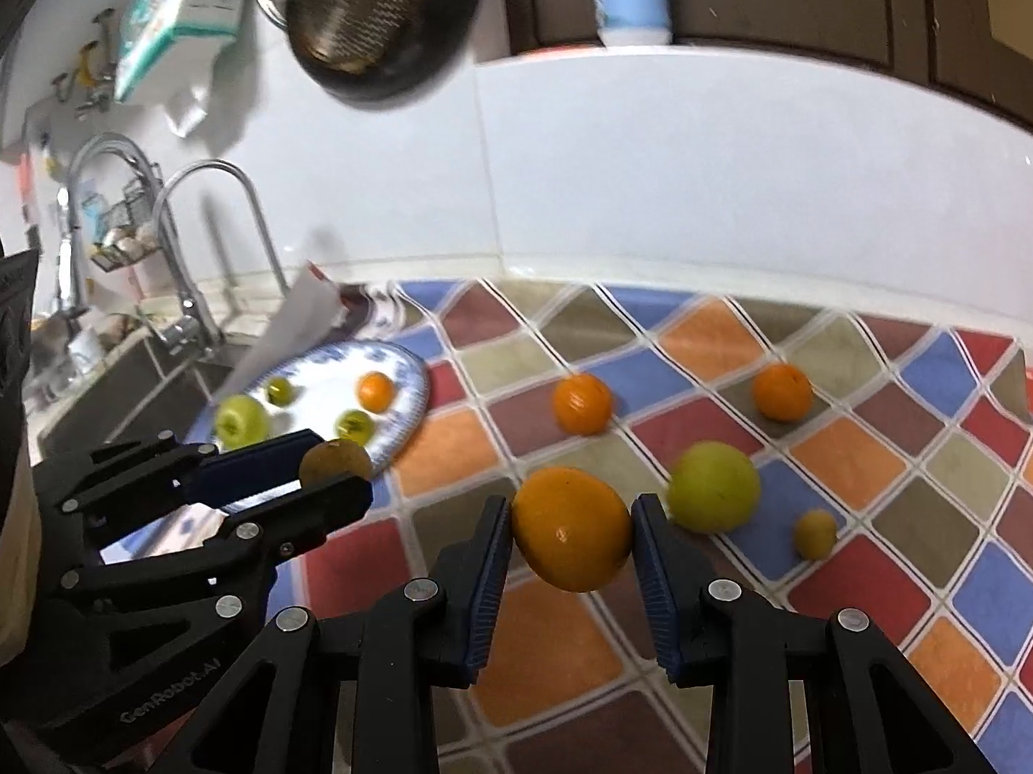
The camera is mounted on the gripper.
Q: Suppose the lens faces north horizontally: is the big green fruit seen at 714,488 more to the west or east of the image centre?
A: east
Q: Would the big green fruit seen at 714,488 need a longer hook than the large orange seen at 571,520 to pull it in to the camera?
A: yes
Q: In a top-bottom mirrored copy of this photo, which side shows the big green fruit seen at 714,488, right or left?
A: right
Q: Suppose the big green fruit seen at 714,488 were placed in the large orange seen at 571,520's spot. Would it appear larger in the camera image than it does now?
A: yes
